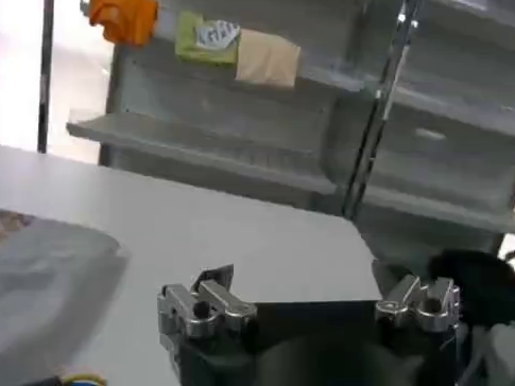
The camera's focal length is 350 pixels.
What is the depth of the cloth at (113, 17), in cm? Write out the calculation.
Actual size ≈ 18.9 cm
Edge pixels: (89, 15), (154, 22)
Size in pixels = √((154 − 89)² + (22 − 15)²) = 65 px
Distance from the camera = focal length × actual size / size in pixels = 350 × 18.9 / 65 = 101.8 cm
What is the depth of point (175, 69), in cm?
144.1
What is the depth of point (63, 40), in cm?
156.9
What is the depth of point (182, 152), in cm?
116.2
